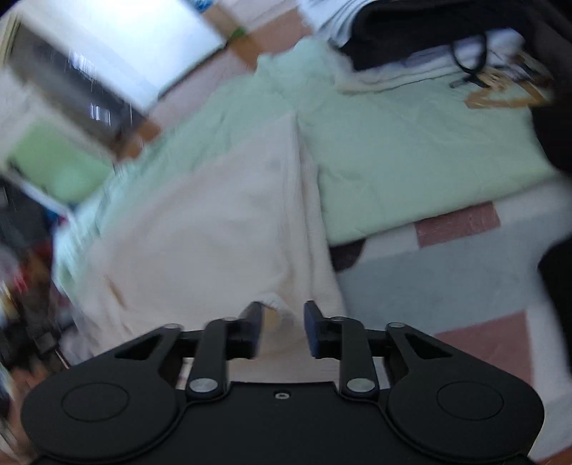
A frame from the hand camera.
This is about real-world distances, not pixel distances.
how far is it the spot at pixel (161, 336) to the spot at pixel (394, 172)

20.9cm

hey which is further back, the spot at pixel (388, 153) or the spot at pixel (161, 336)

the spot at pixel (388, 153)

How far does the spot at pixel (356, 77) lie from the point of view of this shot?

26.2cm

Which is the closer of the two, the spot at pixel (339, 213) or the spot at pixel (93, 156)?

the spot at pixel (339, 213)

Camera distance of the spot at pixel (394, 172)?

20.8cm

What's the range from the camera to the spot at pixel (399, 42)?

19.4cm

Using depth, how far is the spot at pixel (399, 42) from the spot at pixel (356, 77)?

7.6cm

